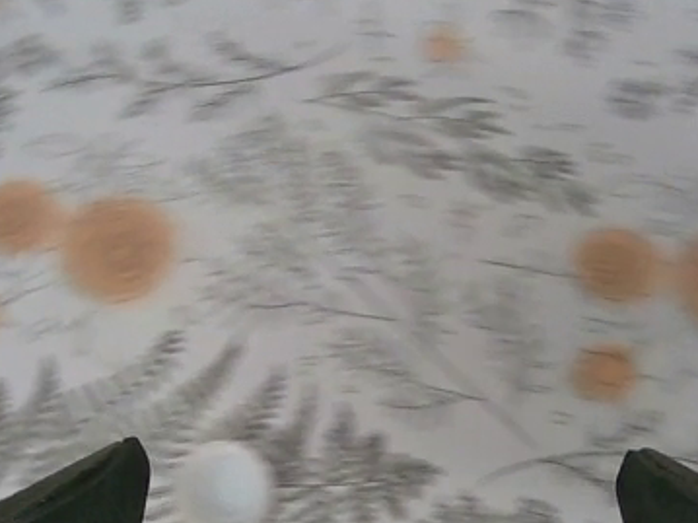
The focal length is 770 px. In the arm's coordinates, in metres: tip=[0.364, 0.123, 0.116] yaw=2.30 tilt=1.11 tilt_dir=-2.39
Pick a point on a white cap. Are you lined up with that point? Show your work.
White cap: pixel (226, 490)
Going straight down, the gripper lands at: (398, 499)
Offset right in the picture ≈ -0.056 m
Offset up in the picture ≈ 0.002 m
Picture right, in the arm's axes = (cos(yaw), sin(yaw)) = (cos(2.30), sin(2.30)) = (-0.666, 0.746)
Picture up, in the arm's axes = (-sin(yaw), cos(yaw)) = (-0.746, -0.666)
Move = offset right × picture right + offset up × picture up = -0.056 × (-0.666, 0.746) + 0.002 × (-0.746, -0.666) = (0.036, -0.043) m
New position = tip + move = (0.364, 0.123) + (0.036, -0.043) = (0.400, 0.080) m
Length of the move = √(0.036² + (-0.043)²) = 0.056 m
Lined up (within 0.02 m)? 0.056 ≥ 0.02, so no
